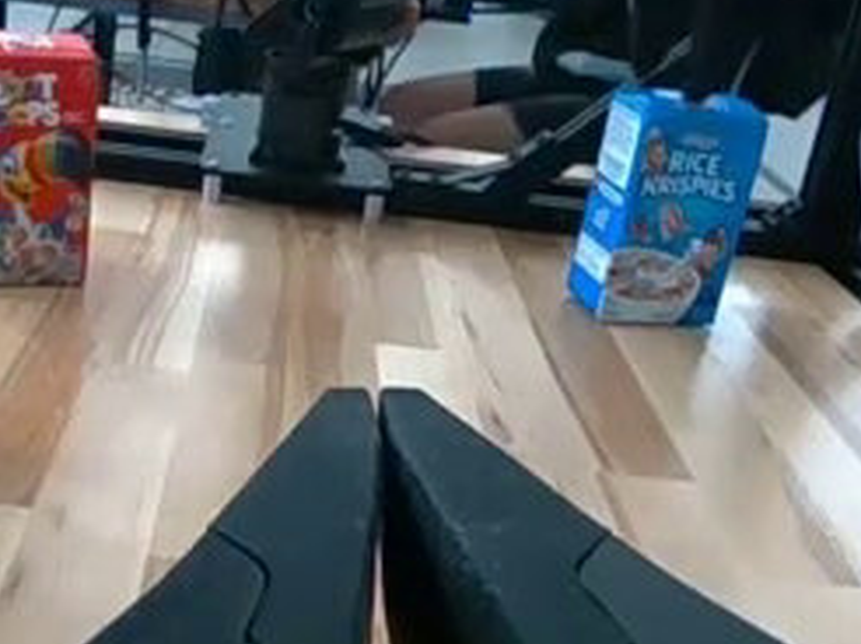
Cutting the print down the middle and keeping only the left piece, would you still have most of the red box at (15, 78)?
yes

A hand reaching in from which edge of the photo is less likely to knock the red box at (15, 78), right or left?
right

To push the blue cereal box at (677, 166) out of the shot without it ever being centred, should the camera turn right or left?
left

